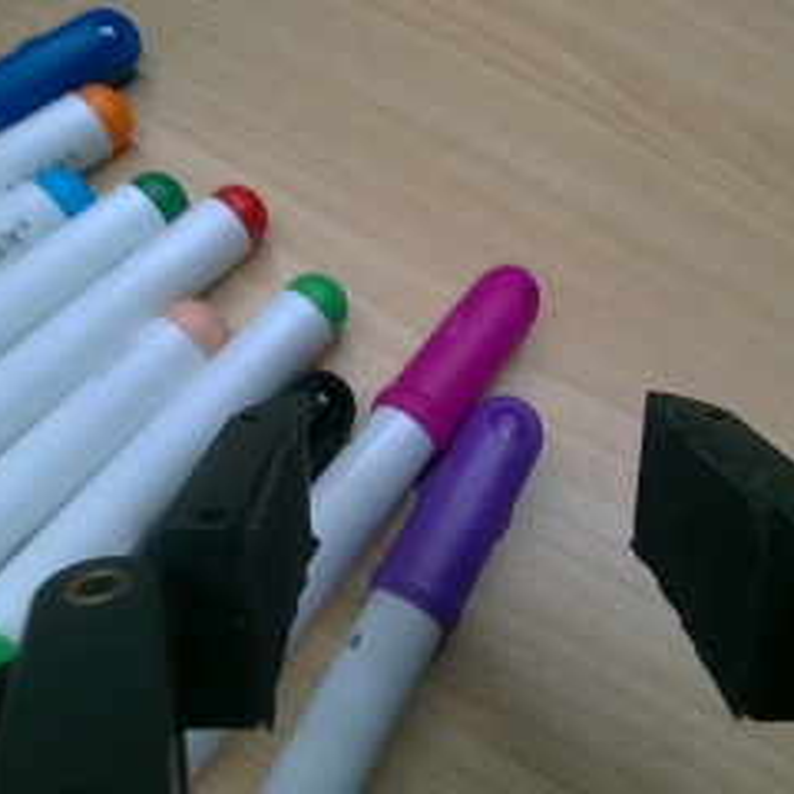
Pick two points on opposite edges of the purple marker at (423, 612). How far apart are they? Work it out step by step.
True size ≈ 1.6 cm
Edges: (373, 585), (451, 627)
Size in the image = √((451 - 373)² + (627 - 585)²) = 89 px
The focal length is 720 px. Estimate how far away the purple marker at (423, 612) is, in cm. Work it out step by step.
Distance from the camera = focal length × true size / size in the image = 720 × 1.6 / 89 = 12.9 cm
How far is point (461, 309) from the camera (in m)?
0.154
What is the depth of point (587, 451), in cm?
15.9
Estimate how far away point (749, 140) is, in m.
0.207
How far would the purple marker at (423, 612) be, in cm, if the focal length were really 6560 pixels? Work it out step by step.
Distance from the camera = focal length × true size / size in the image = 6560 × 1.6 / 89 = 117.9 cm
